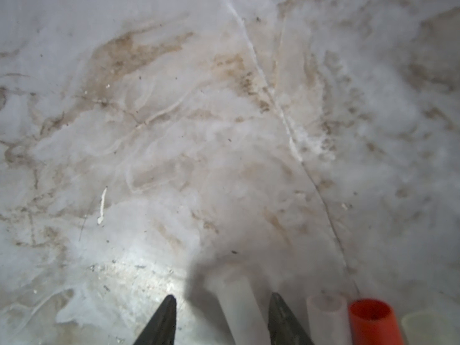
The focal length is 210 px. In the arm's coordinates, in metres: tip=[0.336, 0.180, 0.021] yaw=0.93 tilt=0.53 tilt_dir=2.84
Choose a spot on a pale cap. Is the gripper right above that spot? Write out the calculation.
Pale cap: pixel (328, 324)
Where the gripper would land: (226, 299)
Offset right in the image ≈ 0.043 m
Offset up in the image ≈ -0.001 m
Image right, in the arm's axes = (cos(yaw), sin(yaw)) = (cos(0.93), sin(0.93)) = (0.598, 0.802)
Image up, in the arm's axes = (-sin(yaw), cos(yaw)) = (-0.802, 0.598)
Move = offset right × image right + offset up × image up = 0.043 × (0.598, 0.802) + (-0.001) × (-0.802, 0.598) = (0.027, 0.034) m
Goal = tip + move = (0.336, 0.180) + (0.027, 0.034) = (0.363, 0.214) m
Length of the move = √(0.027² + 0.034²) = 0.043 m
Lined up (within 0.02 m)? 0.043 ≥ 0.02, so no
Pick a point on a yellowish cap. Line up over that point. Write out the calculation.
Yellowish cap: pixel (430, 337)
Where the gripper would land: (226, 299)
Offset right in the image ≈ 0.083 m
Offset up in the image ≈ -0.006 m
Image right, in the arm's axes = (cos(yaw), sin(yaw)) = (cos(0.93), sin(0.93)) = (0.598, 0.802)
Image up, in the arm's axes = (-sin(yaw), cos(yaw)) = (-0.802, 0.598)
Move = offset right × image right + offset up × image up = 0.083 × (0.598, 0.802) + (-0.006) × (-0.802, 0.598) = (0.054, 0.063) m
Goal = tip + move = (0.336, 0.180) + (0.054, 0.063) = (0.390, 0.243) m
Length of the move = √(0.054² + 0.063²) = 0.083 m
Lined up to begin with (within 0.02 m)? 0.083 ≥ 0.02, so no
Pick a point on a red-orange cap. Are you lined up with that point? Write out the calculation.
Red-orange cap: pixel (377, 337)
Where the gripper would land: (226, 299)
Offset right in the image ≈ 0.058 m
Offset up in the image ≈ -0.001 m
Image right, in the arm's axes = (cos(yaw), sin(yaw)) = (cos(0.93), sin(0.93)) = (0.598, 0.802)
Image up, in the arm's axes = (-sin(yaw), cos(yaw)) = (-0.802, 0.598)
Move = offset right × image right + offset up × image up = 0.058 × (0.598, 0.802) + (-0.001) × (-0.802, 0.598) = (0.035, 0.046) m
Goal = tip + move = (0.336, 0.180) + (0.035, 0.046) = (0.371, 0.226) m
Length of the move = √(0.035² + 0.046²) = 0.058 m
Lined up (within 0.02 m)? 0.058 ≥ 0.02, so no
